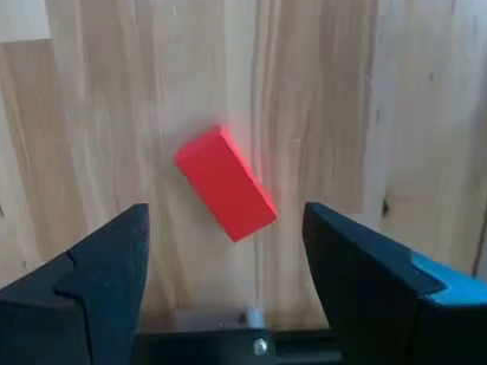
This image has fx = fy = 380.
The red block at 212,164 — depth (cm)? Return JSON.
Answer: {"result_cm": 21.0}
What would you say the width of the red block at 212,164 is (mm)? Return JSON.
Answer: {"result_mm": 31}
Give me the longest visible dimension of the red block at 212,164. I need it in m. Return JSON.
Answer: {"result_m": 0.063}
